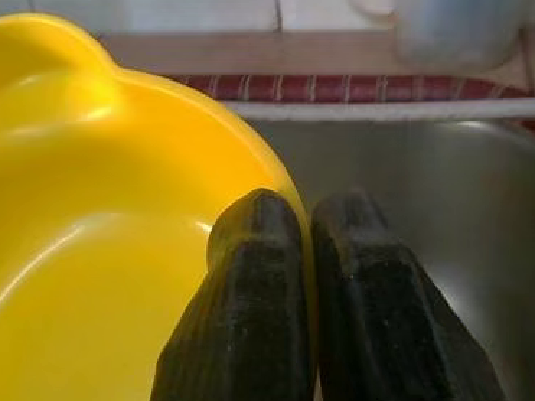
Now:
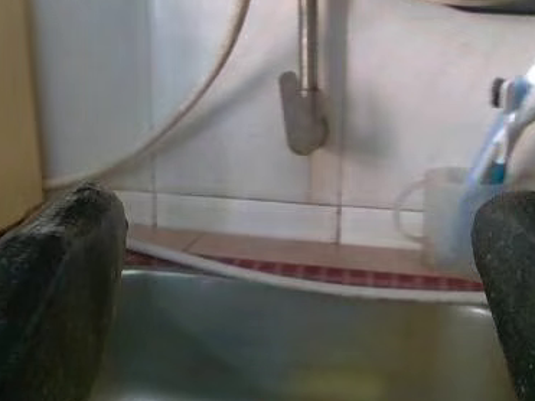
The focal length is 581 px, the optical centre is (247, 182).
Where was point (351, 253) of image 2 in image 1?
[297, 45]
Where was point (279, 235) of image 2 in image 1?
[199, 28]
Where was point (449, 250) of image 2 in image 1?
[428, 33]
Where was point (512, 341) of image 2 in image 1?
on the gripper
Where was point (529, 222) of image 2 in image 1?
on the gripper
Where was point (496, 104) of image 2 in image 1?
out of view
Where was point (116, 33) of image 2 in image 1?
out of view
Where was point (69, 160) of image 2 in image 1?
out of view
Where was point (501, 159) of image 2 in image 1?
out of view
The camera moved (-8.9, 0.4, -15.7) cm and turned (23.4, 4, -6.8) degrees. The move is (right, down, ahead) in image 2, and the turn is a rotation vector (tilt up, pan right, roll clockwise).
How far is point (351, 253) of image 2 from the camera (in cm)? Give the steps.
Same point in image 1: (297, 45)
Lens distortion: small
Without the rotation = (297, 45) rotated by (-23.4, -4, 6.8) degrees = (257, 290)
Shift in x = 257 − 351 = -94 px
Pixels from centre = 257 − 247 = 10 px
Depth = (focal length × move right − pixels from centre × move ahead) / shift = (581 × (-8.9) − 10 × (-15.7)) / (-94) = (-5170.9 − (-157)) / (-94) = -5013.9 / (-94) = 53.3 cm
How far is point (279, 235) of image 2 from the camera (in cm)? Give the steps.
Same point in image 1: (199, 28)
Lens distortion: small
Without the rotation = (199, 28) rotated by (-23.4, -4, 6.8) degrees = (163, 262)
Shift in x = 163 − 279 = -116 px
Pixels from centre = 163 − 247 = -84 px
Depth = (focal length × move right − pixels from centre × move ahead) / shift = (581 × (-8.9) − (-84) × (-15.7)) / (-116) = (-5170.9 − 1318.8) / (-116) = -6489.7 / (-116) = 55.9 cm
